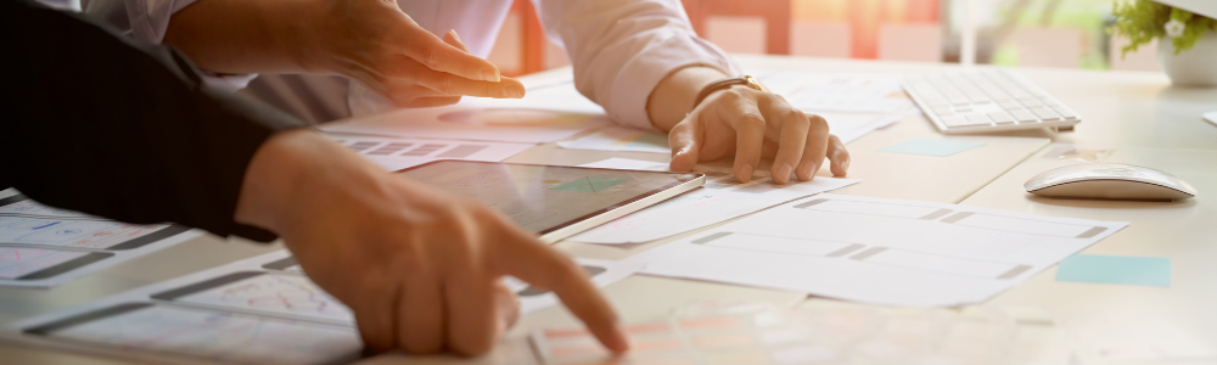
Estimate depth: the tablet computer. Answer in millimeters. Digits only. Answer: 868
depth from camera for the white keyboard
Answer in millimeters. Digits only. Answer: 1241
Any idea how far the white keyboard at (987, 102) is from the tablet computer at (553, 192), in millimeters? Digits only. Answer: 539
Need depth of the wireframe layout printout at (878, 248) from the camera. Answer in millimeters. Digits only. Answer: 730
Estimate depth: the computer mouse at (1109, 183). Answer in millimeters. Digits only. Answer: 838
